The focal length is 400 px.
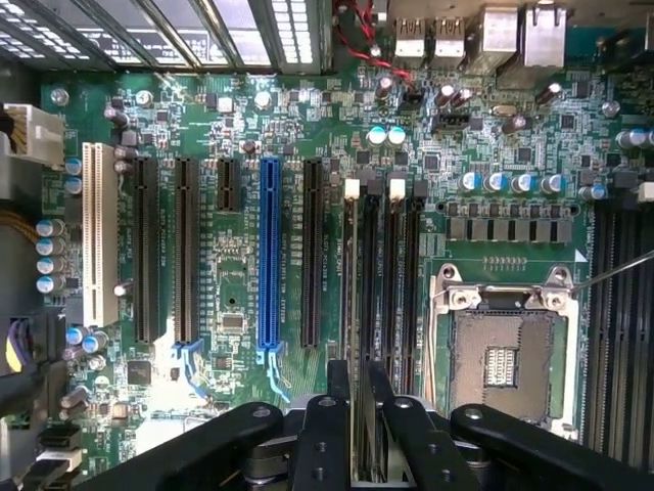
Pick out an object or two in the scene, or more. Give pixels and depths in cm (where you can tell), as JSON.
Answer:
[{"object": "open processor socket", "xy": [503, 348], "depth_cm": 20.0}, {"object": "ram", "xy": [361, 429]}]

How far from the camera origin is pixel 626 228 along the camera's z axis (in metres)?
0.20

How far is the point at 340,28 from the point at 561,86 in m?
0.11

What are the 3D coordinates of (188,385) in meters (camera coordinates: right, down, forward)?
(-0.070, 0.069, 0.204)

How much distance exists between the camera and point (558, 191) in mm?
197

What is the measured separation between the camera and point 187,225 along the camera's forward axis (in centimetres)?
19.2

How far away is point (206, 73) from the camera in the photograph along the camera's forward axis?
0.645ft

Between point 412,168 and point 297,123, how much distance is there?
6.0 cm

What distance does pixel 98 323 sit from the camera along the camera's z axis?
18.7cm

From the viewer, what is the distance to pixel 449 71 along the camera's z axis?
0.19 m

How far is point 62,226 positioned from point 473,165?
0.676ft

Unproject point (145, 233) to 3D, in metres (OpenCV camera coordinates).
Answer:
(-0.087, -0.008, 0.193)

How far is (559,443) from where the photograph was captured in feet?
0.29

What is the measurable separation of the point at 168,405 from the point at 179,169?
119 mm

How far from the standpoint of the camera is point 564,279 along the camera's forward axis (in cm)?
19.9
